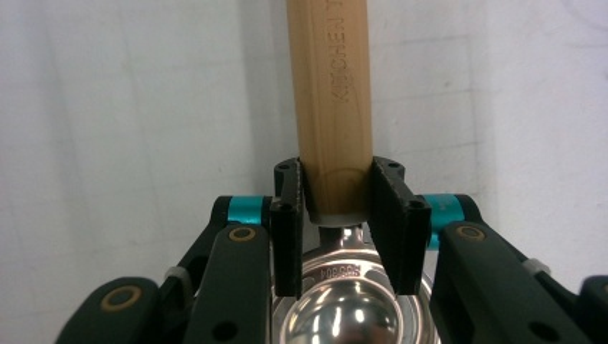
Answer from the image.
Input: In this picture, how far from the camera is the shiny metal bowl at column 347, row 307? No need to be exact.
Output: 4 inches
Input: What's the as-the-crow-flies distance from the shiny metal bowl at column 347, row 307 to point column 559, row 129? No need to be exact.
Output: 4 inches
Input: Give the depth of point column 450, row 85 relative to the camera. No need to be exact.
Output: 4 inches
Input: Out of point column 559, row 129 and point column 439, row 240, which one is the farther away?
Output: point column 559, row 129
